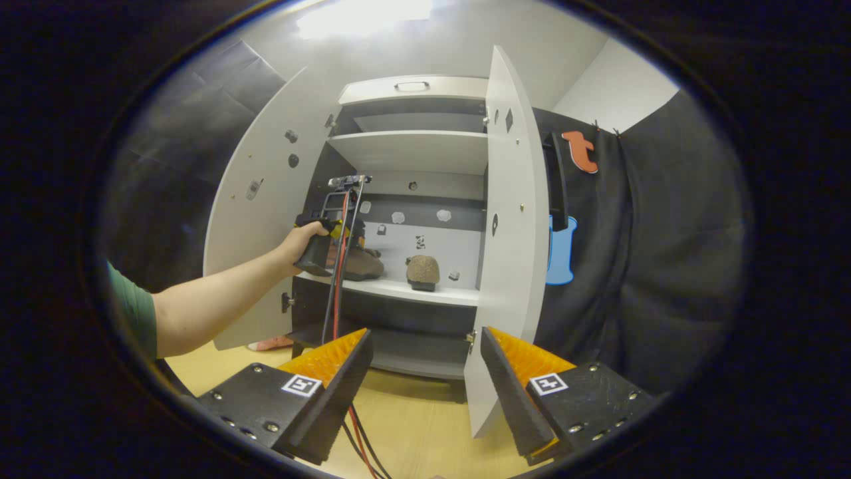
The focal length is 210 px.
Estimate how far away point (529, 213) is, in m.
0.19
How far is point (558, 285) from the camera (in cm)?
74.7
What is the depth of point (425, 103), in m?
0.54
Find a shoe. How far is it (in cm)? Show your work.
Location: (423, 270)
Edges: (406, 273), (439, 273)
Size in pixels = 439 - 406 = 33 px
Actual size ≈ 7.6 cm
Depth = focal length · actual size / size in pixels = 210 · 7.6 / 33 = 48.4 cm
